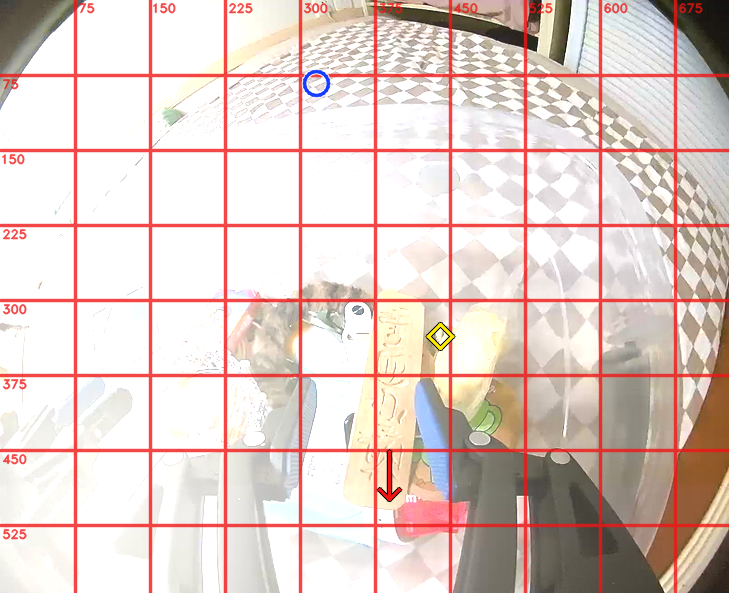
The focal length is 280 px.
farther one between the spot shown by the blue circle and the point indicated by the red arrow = the spot shown by the blue circle
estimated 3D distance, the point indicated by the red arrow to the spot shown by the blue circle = 0.758m
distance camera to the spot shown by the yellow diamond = 0.242m
